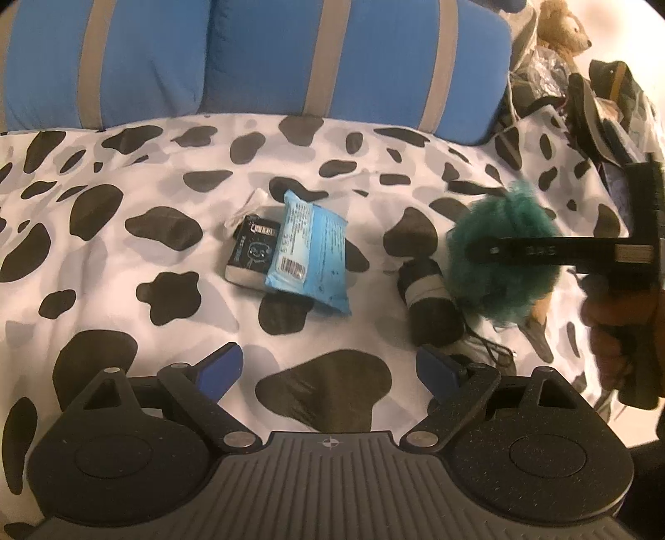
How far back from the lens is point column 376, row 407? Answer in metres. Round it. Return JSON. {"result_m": 0.22}
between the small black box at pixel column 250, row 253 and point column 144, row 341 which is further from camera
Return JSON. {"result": "small black box at pixel column 250, row 253"}
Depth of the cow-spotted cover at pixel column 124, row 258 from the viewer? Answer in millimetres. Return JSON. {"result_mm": 244}
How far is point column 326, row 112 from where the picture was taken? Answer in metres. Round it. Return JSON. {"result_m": 0.47}
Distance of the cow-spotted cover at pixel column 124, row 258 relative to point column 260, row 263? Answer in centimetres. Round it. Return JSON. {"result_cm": 13}
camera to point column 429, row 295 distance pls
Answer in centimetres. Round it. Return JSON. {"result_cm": 27}
